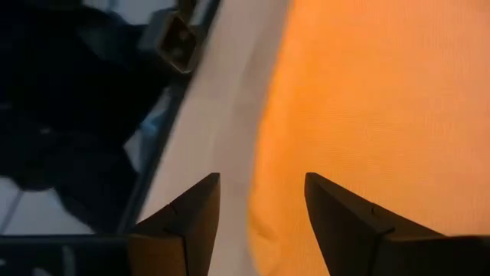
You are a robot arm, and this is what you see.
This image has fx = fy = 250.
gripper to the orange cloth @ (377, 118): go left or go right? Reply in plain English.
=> With respect to the fingers, the orange cloth @ (377, 118) is located on the right.
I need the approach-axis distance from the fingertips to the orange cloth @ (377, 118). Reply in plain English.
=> The fingertips would come level with the orange cloth @ (377, 118) after a forward move of 6.7 cm.
